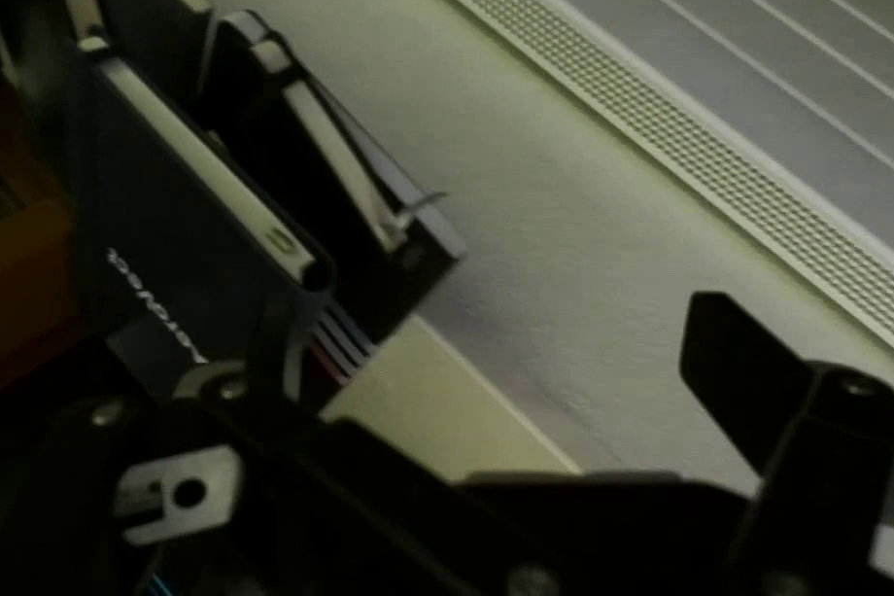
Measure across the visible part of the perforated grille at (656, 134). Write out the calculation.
True size ≈ 2.8 cm
Opposite edges: (645, 149), (678, 108)
Apparent size = √((678 - 645)² + (149 - 108)²) = 53 px
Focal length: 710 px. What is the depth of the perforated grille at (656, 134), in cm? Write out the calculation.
Distance from the camera = focal length × true size / apparent size = 710 × 2.8 / 53 = 37.5 cm
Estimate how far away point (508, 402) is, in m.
0.29
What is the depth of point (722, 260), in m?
0.38
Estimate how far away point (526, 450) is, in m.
0.30
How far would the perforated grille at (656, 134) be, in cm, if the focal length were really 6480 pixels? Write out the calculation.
Distance from the camera = focal length × true size / apparent size = 6480 × 2.8 / 53 = 342.3 cm
